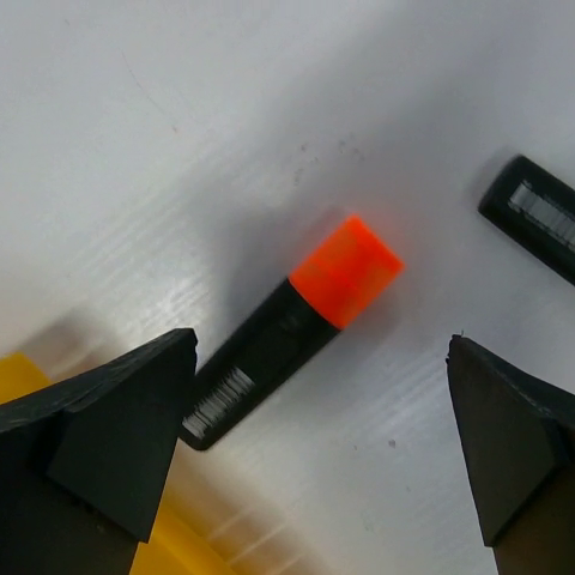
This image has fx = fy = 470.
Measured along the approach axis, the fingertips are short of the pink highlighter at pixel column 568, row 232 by 3.4 cm.
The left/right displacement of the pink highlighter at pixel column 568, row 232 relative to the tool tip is 8.3 cm right.
